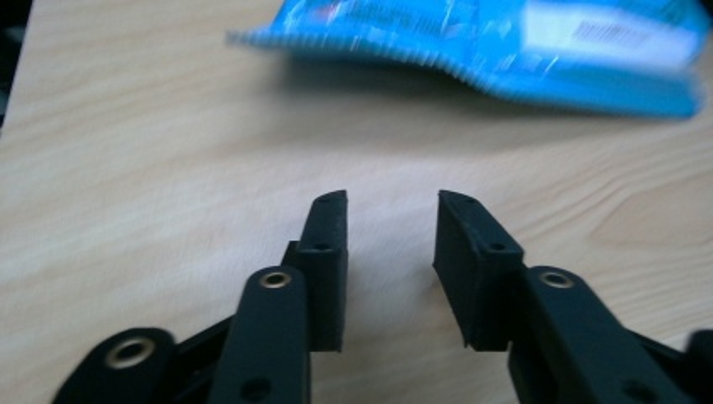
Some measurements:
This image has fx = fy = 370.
How far are point (619,137) and point (421,133) from each other (centimeters)? Return JSON.
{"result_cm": 7.5}

Say how far point (248,58) is from point (36,233). (in centimeters) Return JSON.
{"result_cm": 10.6}

I need to know which is nearer the camera, point (248,58) or point (36,233). Return JSON.
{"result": "point (36,233)"}

Range to point (619,137) (centimeters)? Return JSON.
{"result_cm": 13.8}

